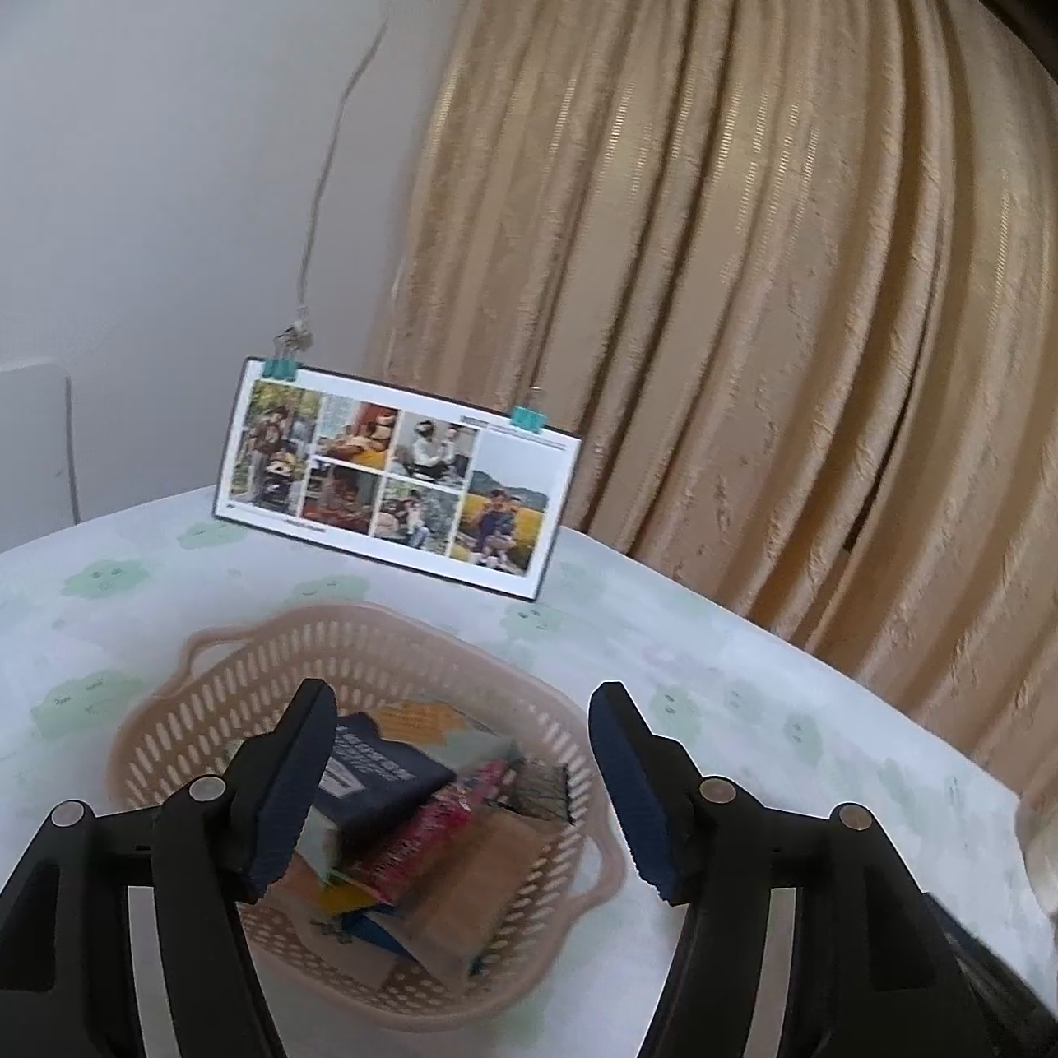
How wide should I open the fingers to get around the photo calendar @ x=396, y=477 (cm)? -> Roughly 14.0 centimeters.
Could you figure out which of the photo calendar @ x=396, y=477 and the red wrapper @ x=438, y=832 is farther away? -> The photo calendar.
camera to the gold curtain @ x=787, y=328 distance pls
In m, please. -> Roughly 0.670 meters.
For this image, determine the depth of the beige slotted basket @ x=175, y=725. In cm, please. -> Roughly 16.5 centimeters.
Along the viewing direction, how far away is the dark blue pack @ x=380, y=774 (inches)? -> Roughly 6.4 inches.
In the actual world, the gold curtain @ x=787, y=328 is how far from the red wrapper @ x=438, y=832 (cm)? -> Roughly 91.4 centimeters.
